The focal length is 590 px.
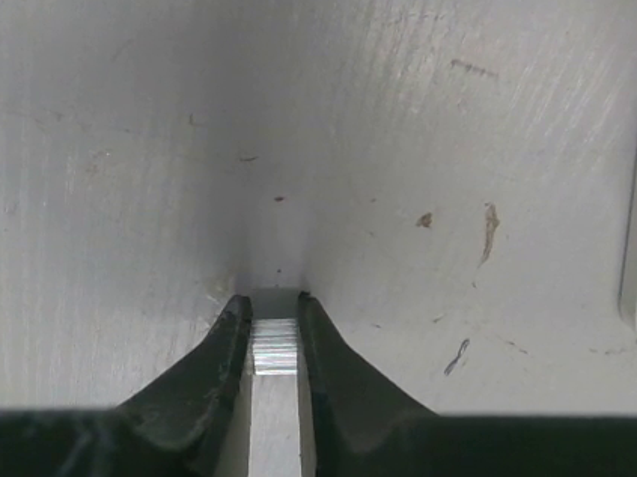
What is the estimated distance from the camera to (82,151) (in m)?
0.13

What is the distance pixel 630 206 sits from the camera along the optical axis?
144 mm

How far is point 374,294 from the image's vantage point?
0.15 metres

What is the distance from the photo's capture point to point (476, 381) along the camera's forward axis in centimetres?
16.7

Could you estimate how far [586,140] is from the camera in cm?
13.5

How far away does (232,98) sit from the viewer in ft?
0.41

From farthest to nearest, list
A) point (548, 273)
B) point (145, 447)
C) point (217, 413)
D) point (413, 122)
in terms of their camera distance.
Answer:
point (548, 273), point (413, 122), point (217, 413), point (145, 447)

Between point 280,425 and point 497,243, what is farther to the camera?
point 280,425

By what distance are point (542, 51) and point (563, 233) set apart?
0.148 feet

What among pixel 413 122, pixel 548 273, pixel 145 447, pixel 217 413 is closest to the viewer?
pixel 145 447

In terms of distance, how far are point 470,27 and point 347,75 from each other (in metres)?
0.03

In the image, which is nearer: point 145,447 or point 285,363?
point 145,447

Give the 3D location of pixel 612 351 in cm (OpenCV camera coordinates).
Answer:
(8.0, 3.1, 16.4)

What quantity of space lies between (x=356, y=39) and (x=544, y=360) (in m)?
0.10

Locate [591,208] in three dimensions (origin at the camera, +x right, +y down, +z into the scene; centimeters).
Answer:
(6.5, -0.7, 14.3)

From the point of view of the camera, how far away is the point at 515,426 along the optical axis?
0.04 meters

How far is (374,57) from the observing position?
0.12 m

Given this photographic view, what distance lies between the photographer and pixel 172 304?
0.15 meters

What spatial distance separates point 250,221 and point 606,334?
0.10 m

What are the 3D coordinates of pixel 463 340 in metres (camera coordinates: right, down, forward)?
(0.039, 0.027, 0.159)

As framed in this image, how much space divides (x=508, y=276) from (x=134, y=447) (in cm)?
12.9

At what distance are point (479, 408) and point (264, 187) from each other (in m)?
0.09

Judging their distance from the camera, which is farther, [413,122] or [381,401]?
[413,122]
